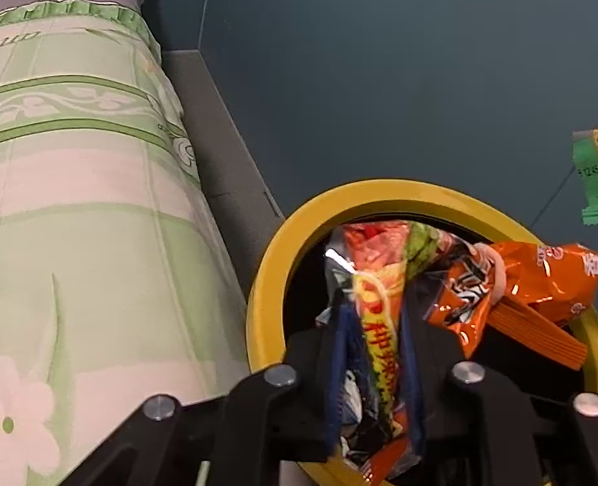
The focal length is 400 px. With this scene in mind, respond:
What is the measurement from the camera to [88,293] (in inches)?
8.45

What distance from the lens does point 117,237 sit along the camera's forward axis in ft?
0.810

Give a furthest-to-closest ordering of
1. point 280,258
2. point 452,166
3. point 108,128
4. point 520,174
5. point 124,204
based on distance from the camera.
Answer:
point 452,166 → point 520,174 → point 108,128 → point 124,204 → point 280,258

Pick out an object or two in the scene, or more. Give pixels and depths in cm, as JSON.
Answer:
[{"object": "orange wrapper", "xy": [539, 286], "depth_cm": 12.3}, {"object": "yellow-rimmed bin", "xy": [270, 279], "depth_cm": 22.6}]

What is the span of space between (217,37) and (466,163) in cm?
116.7

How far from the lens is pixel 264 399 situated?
74mm

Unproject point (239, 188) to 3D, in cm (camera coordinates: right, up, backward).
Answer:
(-16.4, 14.5, -105.7)

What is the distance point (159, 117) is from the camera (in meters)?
0.394

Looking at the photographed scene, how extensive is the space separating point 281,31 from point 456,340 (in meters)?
0.904

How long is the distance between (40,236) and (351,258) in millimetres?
224

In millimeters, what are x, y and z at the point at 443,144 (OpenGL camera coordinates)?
(190, 130, -486)

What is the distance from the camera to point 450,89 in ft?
1.474

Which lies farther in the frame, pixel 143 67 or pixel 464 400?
pixel 143 67

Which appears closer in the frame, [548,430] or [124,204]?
[548,430]

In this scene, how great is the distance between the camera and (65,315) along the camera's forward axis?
20.2 centimetres

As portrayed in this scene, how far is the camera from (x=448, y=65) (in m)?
0.440

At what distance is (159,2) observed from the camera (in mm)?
1281

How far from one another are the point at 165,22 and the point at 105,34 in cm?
114.8
